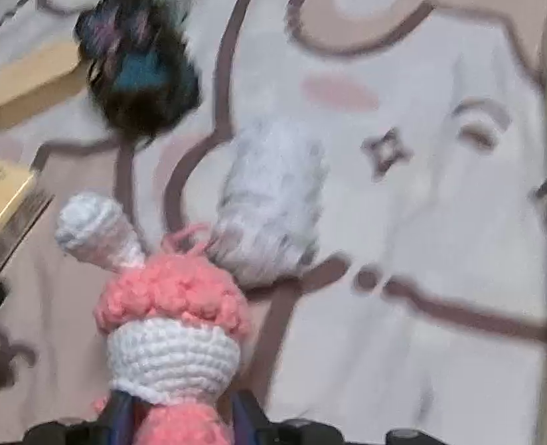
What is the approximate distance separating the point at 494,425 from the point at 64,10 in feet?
1.432

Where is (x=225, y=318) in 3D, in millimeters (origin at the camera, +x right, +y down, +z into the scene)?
(-13, 27, 135)

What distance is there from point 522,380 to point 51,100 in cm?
32.9

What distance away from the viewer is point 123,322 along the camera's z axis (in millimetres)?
131

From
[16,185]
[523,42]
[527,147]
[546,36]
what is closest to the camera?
[16,185]

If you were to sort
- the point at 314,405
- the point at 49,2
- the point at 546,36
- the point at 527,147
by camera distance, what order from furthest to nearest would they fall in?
the point at 49,2 → the point at 546,36 → the point at 527,147 → the point at 314,405

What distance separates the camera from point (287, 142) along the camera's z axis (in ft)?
0.755

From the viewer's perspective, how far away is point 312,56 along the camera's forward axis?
31.6cm

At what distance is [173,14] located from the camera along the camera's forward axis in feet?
1.090

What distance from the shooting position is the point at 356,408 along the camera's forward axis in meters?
0.192

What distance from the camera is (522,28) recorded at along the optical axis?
1.078 feet

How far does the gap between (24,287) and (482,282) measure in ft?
0.746

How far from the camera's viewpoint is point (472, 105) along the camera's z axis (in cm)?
28.3

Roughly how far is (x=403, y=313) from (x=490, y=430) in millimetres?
66

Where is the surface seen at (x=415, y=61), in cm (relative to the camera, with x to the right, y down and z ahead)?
(9.7, -10.8, 31.0)

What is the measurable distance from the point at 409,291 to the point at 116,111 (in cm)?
19.0

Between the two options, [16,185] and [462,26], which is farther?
[462,26]

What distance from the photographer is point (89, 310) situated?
0.219 meters

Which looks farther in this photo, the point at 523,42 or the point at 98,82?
the point at 523,42

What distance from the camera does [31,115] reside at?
1.016ft

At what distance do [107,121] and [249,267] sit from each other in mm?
152

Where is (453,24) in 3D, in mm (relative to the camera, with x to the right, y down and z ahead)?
(138, -149, 332)

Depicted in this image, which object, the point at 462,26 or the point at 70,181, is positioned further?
the point at 462,26
